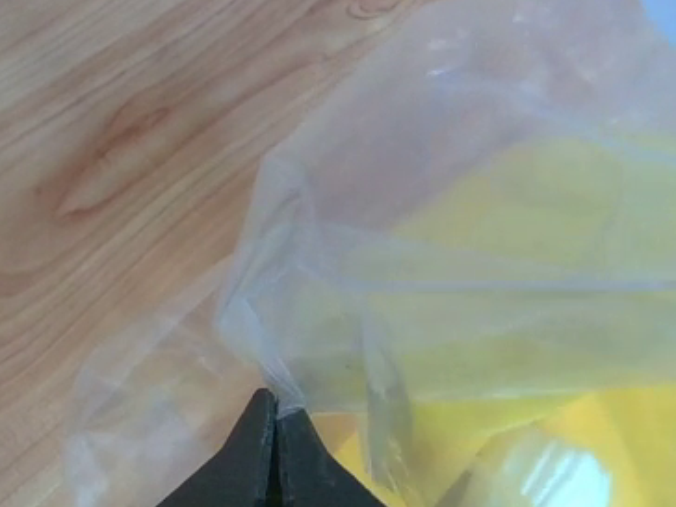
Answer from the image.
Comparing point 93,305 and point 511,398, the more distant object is point 511,398.
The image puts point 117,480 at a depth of 213 millimetres.
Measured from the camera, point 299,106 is 253 millimetres away.
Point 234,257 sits 238 millimetres from the camera.
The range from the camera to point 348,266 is 257 millimetres.
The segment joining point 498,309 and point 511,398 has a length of 33 millimetres.
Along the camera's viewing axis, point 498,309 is 270 millimetres out.
